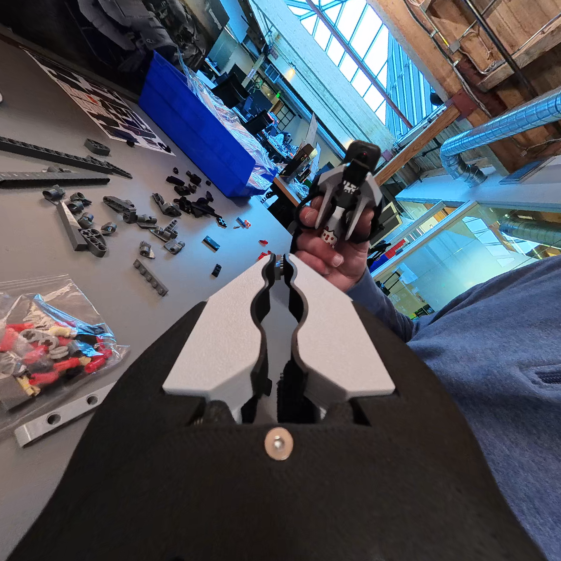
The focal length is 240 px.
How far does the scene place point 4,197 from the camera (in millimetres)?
170

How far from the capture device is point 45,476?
104 millimetres

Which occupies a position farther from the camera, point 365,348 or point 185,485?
point 365,348

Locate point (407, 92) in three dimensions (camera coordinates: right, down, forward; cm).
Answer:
(262.1, -387.2, 484.7)

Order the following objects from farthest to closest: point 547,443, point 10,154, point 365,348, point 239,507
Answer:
1. point 10,154
2. point 547,443
3. point 365,348
4. point 239,507

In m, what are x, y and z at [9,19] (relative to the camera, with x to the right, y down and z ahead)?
(-0.363, -0.350, 0.315)

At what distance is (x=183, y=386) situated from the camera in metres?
0.064

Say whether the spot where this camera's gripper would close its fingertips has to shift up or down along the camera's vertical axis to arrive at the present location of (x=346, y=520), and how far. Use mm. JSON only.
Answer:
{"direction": "down", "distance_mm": 56}

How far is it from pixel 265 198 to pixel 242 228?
1.911 metres

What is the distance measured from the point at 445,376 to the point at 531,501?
0.101m

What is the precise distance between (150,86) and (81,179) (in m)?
0.385

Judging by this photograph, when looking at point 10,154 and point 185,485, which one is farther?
point 10,154

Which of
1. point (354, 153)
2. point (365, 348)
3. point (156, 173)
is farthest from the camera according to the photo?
point (156, 173)

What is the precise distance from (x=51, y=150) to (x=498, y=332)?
47.4 cm

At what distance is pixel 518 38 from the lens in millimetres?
2634

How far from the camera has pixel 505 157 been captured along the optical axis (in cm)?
334.3

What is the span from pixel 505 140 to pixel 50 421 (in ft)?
16.337

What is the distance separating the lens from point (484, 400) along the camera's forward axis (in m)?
0.196

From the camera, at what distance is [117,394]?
62 mm

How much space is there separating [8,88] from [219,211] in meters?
0.269

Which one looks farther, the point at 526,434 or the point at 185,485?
the point at 526,434

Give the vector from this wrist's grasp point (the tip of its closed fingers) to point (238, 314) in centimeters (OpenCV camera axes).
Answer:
(-1.6, 2.8, -6.4)

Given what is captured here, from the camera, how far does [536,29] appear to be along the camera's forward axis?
2.450 meters

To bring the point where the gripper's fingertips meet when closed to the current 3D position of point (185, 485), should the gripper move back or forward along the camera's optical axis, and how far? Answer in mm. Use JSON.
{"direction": "back", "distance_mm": 108}

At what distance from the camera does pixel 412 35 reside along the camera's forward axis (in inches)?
122.81

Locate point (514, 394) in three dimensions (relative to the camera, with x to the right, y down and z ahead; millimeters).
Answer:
(181, 88, 183)

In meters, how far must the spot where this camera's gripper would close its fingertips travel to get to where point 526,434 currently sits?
0.211
